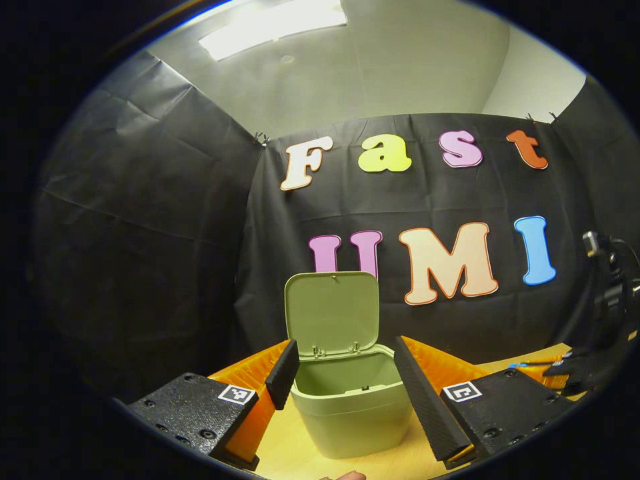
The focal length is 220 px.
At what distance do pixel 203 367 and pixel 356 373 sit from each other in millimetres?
605

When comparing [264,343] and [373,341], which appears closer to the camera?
[373,341]

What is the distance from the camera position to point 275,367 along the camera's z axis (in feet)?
0.331

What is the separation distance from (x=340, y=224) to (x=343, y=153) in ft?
1.268

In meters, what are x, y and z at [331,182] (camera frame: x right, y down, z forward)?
(0.044, -0.273, 0.858)

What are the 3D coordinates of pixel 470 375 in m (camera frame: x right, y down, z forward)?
(0.070, 0.076, 0.064)

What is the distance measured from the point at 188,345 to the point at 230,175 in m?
0.789

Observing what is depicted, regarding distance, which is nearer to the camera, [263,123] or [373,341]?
[373,341]

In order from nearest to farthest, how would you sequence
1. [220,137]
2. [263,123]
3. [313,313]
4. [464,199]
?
[313,313] < [464,199] < [220,137] < [263,123]

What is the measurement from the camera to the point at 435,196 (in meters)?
0.682

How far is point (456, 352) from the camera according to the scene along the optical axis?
54.6 cm

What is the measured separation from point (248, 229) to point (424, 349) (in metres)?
0.945

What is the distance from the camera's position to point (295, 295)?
372 millimetres

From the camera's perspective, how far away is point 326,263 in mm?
804

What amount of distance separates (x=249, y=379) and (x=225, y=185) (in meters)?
0.902

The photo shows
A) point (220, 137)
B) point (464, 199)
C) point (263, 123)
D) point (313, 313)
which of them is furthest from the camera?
point (263, 123)

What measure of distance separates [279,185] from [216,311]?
26.70 inches

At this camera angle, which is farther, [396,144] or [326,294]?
[396,144]

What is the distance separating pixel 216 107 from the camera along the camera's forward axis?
2.310 ft

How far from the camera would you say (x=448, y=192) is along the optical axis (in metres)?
0.663

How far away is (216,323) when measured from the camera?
715mm

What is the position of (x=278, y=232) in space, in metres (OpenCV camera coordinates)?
(-0.182, -0.038, 0.912)

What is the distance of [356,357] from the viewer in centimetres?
37.2
